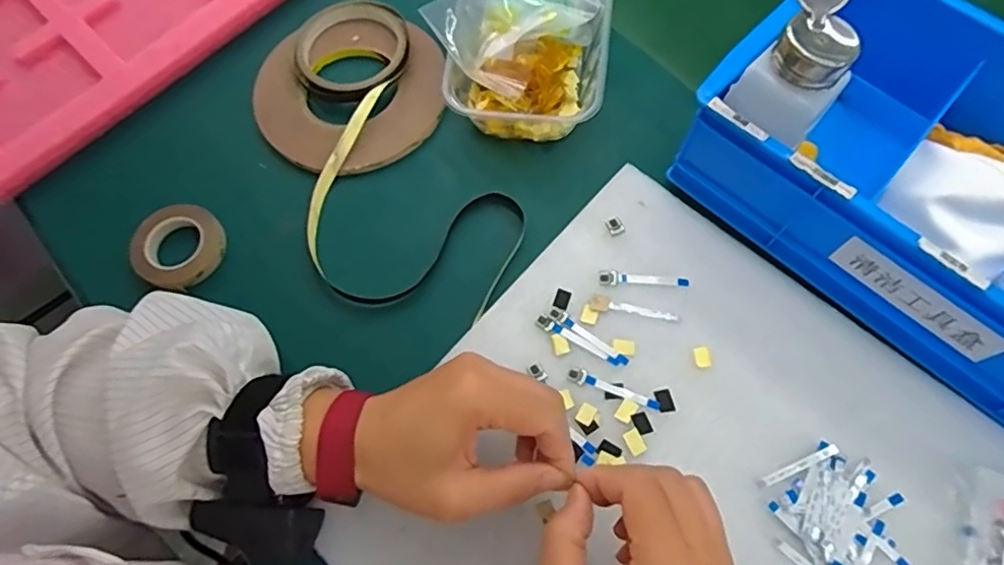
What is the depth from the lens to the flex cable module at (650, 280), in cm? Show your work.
Edges: (599, 278), (688, 279)
Real span across the view ~ 6.1 cm
Apparent span = sqrt((688 - 599)**2 + (279 - 278)**2) = 89 px
Focal length ~ 600 px
Distance = focal length * real span / apparent span = 600 * 6.1 / 89 = 41.1 cm
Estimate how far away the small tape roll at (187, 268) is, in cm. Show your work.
Edges: (129, 247), (226, 247)
Real span across the view ~ 7.1 cm
Apparent span = 226 - 129 = 97 px
Distance = focal length * real span / apparent span = 600 * 7.1 / 97 = 43.9 cm
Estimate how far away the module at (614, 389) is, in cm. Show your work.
Edges: (568, 373), (659, 404)
Real span across the view ~ 6.1 cm
Apparent span = sqrt((659 - 568)**2 + (404 - 373)**2) = 96 px
Distance = focal length * real span / apparent span = 600 * 6.1 / 96 = 38.1 cm
